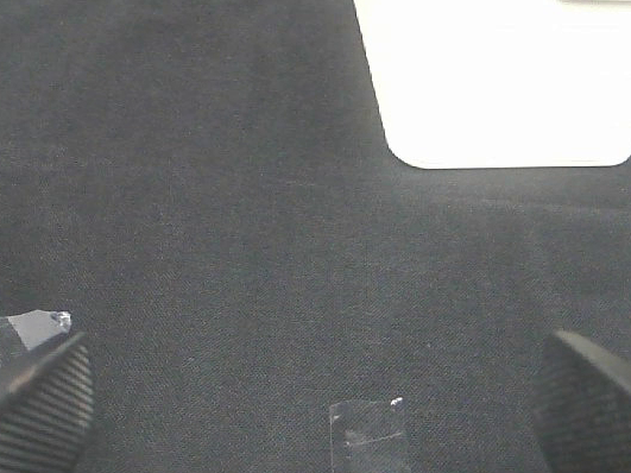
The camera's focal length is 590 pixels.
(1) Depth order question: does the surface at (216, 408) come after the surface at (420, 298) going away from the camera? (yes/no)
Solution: No
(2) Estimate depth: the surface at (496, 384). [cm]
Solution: 38.1 centimetres
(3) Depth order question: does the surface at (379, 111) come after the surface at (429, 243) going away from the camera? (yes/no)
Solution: Yes
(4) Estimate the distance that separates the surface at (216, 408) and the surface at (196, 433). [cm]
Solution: 1.8 centimetres
